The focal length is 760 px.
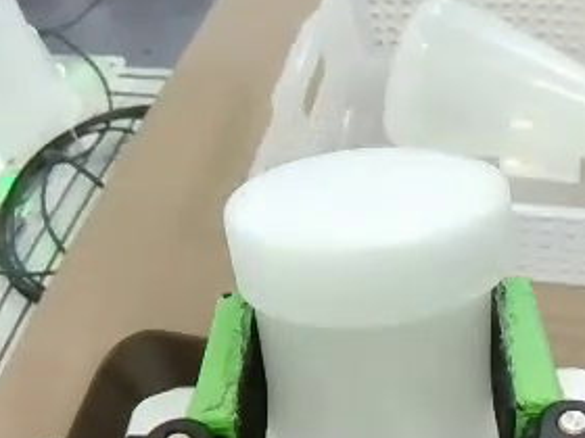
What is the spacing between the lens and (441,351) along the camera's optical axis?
0.425ft

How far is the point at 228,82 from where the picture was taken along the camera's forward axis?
1.866 feet

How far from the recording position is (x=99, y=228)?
49.8 centimetres

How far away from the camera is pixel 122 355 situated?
15.68 inches

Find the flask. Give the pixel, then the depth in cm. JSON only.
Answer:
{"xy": [523, 113], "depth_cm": 41.1}

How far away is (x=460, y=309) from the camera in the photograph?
5.10 inches

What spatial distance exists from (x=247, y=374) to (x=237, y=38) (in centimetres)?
50.6

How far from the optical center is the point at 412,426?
0.132m

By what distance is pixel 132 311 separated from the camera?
0.450m

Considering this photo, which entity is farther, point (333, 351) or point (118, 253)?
point (118, 253)

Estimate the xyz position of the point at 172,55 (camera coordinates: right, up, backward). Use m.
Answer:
(-0.339, 0.451, -2.066)

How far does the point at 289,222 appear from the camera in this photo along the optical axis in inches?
5.08

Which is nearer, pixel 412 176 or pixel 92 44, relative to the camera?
pixel 412 176

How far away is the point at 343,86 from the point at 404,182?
37.5 cm

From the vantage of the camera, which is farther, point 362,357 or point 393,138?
point 393,138

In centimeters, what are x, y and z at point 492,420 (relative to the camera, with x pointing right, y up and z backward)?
(3.8, -3.9, -14.0)

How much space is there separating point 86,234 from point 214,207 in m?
0.090
